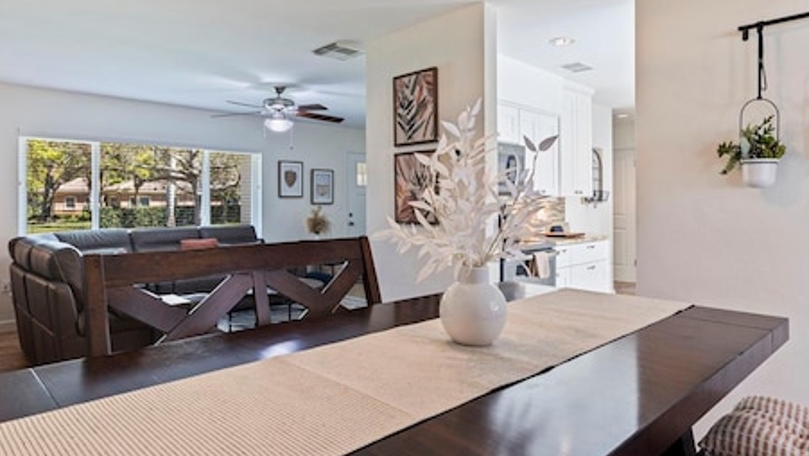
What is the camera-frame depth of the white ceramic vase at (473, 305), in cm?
120.5
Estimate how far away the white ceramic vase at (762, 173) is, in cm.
196.8
